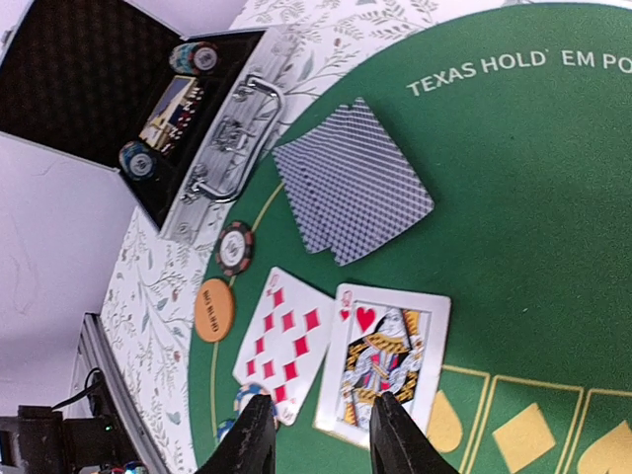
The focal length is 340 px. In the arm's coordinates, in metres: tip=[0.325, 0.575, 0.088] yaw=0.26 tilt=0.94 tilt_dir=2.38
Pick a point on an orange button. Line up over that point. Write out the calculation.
Orange button: at (213, 309)
Spot straight below the gripper: (410, 379)
Gap right in the image ≈ -0.147 m
Gap up in the image ≈ 0.045 m
Image right, in the arm's axes = (cos(yaw), sin(yaw)) = (cos(0.26), sin(0.26)) = (0.966, 0.257)
Image up, in the arm's axes = (-sin(yaw), cos(yaw)) = (-0.257, 0.966)
Move = gap right × image right + gap up × image up = -0.147 × (0.966, 0.257) + 0.045 × (-0.257, 0.966) = (-0.154, 0.006) m
Target = tip + move = (0.325, 0.575) + (-0.154, 0.006) = (0.171, 0.581) m
Distance to move = √((-0.154)² + 0.006²) = 0.154 m
Lined up to begin with (within 0.02 m)? 0.154 ≥ 0.02, so no
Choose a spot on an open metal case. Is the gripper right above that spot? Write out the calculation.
Open metal case: at (128, 89)
Spot straight below the gripper: (410, 379)
Gap right in the image ≈ -0.289 m
Gap up in the image ≈ 0.311 m
Image right, in the arm's axes = (cos(yaw), sin(yaw)) = (cos(0.26), sin(0.26)) = (0.966, 0.257)
Image up, in the arm's axes = (-sin(yaw), cos(yaw)) = (-0.257, 0.966)
Move = gap right × image right + gap up × image up = -0.289 × (0.966, 0.257) + 0.311 × (-0.257, 0.966) = (-0.359, 0.226) m
Target = tip + move = (0.325, 0.575) + (-0.359, 0.226) = (-0.034, 0.801) m
Distance to move = √((-0.359)² + 0.226²) = 0.424 m
Lined up (within 0.02 m)? 0.424 ≥ 0.02, so no
